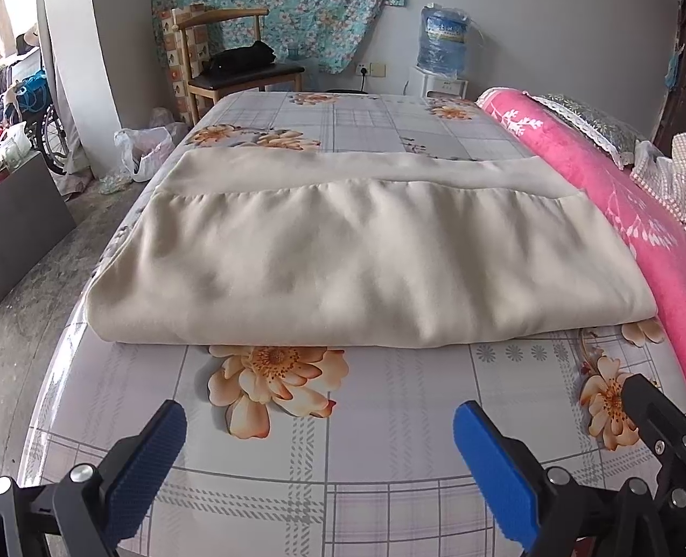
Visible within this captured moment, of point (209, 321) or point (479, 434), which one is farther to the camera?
point (209, 321)

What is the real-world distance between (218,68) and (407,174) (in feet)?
3.809

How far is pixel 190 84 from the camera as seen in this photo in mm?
1120

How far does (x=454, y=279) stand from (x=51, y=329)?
111.6 cm

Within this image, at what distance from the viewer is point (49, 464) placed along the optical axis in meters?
0.129

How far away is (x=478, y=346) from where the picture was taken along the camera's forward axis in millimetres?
220

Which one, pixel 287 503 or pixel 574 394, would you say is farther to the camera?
pixel 574 394

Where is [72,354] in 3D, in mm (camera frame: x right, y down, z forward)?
(-210, 54, 190)

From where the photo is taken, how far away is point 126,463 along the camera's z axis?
0.202 ft

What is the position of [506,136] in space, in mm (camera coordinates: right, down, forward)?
(292, -257, 500)

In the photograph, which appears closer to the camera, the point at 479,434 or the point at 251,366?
the point at 479,434

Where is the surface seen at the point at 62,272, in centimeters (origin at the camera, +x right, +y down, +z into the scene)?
(-102.3, -5.8, 89.3)

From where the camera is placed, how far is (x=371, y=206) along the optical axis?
0.253m

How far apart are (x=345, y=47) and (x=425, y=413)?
1.880 m

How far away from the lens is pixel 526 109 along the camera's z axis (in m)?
0.579

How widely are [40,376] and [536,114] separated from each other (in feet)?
4.671

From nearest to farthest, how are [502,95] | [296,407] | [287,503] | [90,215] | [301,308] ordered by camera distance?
[287,503]
[296,407]
[301,308]
[502,95]
[90,215]

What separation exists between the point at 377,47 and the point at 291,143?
1600 mm

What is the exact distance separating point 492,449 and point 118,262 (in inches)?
10.70

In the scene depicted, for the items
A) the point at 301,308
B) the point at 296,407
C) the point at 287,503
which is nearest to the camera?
the point at 287,503

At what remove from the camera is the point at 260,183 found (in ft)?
0.940

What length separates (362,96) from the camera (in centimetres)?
63.5

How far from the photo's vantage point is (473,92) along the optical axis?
5.533 feet
